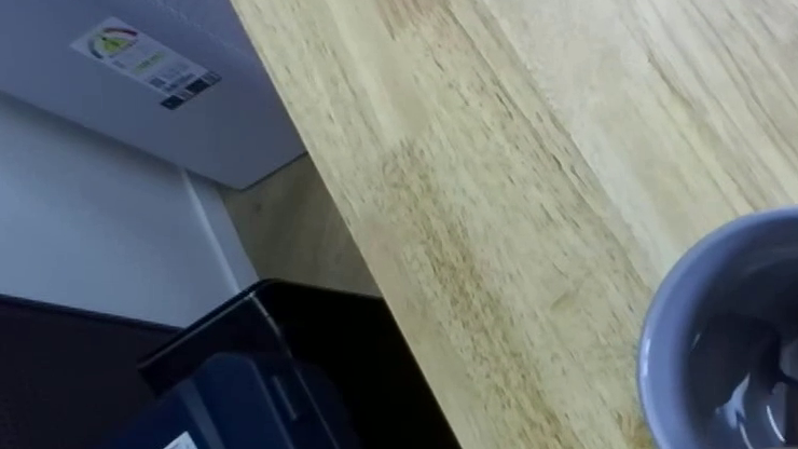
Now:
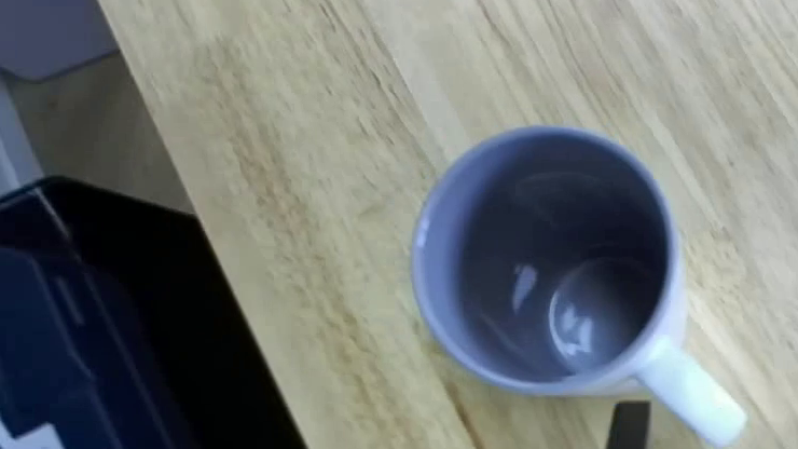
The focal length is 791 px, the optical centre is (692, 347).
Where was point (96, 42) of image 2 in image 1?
[289, 146]
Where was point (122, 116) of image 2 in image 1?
[314, 211]
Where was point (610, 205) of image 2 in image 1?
out of view
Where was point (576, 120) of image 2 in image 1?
[772, 177]
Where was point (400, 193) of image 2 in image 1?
[591, 278]
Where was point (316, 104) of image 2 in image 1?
[499, 194]
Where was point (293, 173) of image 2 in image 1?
[483, 268]
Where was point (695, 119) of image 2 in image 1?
out of view
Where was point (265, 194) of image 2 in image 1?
[458, 293]
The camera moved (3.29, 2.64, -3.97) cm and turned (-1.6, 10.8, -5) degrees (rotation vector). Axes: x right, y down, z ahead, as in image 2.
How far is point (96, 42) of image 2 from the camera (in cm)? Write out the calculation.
Match in image 1: (289, 146)
Lens distortion: small
Corrected for the turn = (289, 146) rotated by (1.6, -10.8, 5) degrees = (98, 49)
Shift in y = 49 − 42 = 7 px, too small to triangulate
Depth by eye ≈ 116.0 cm
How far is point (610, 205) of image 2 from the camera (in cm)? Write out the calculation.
Match in image 1: out of view, so can't triangulate
Depth by eye ≈ 29.9 cm
